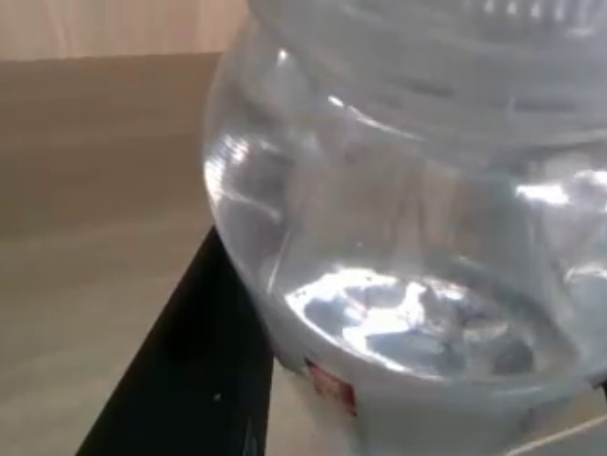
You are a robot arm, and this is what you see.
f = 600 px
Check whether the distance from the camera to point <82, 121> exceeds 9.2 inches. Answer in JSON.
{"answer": true}
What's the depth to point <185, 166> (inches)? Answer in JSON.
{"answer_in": 21.8}
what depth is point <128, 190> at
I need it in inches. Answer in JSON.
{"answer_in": 21.0}
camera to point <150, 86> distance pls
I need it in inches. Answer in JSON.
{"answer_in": 23.5}
